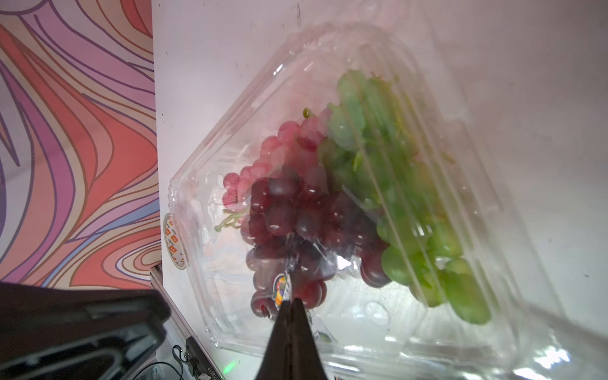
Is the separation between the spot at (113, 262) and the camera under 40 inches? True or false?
true

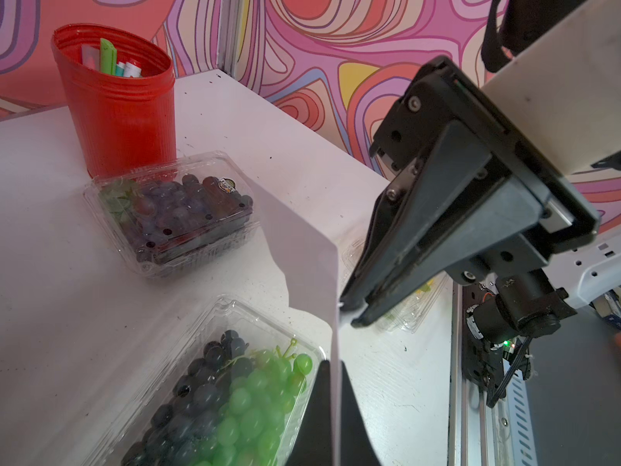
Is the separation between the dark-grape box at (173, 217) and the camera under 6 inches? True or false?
false

